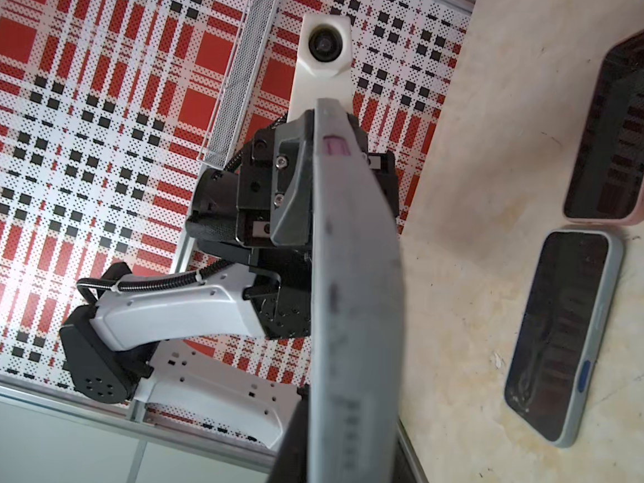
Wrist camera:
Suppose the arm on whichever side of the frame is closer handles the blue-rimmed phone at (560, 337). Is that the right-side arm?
Yes.
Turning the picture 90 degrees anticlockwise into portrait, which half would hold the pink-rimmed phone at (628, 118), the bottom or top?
Top.
